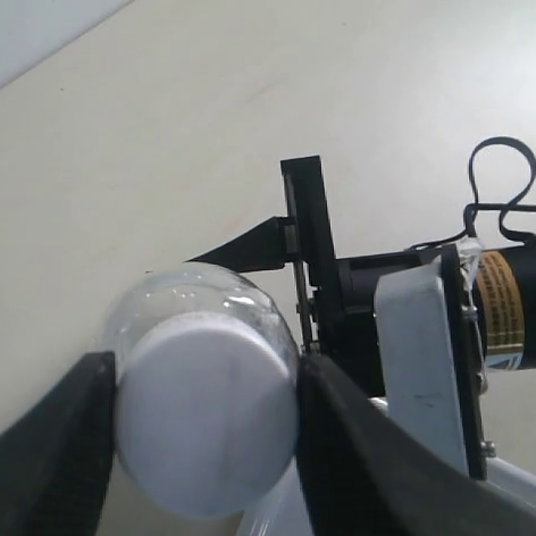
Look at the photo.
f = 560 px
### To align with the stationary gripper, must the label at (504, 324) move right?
no

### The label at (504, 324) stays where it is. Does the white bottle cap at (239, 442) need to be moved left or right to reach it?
right

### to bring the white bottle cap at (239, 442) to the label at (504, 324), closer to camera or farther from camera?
farther

